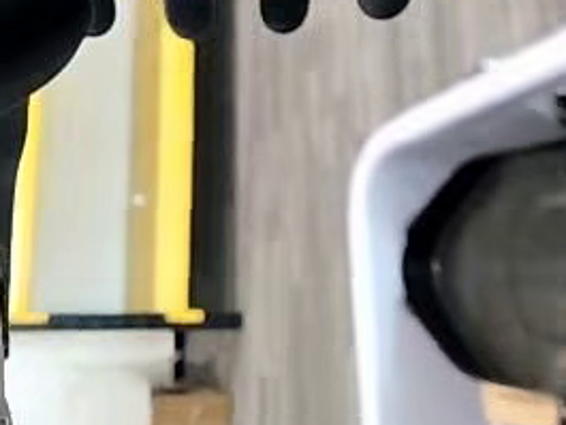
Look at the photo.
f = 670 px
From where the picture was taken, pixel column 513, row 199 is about 36.6 centimeters away.
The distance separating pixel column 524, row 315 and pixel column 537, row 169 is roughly 7.5 centimeters.
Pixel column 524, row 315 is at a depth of 36.0 centimeters.
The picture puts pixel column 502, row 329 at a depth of 37.2 centimeters.
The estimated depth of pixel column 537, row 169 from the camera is 35.3 centimeters.
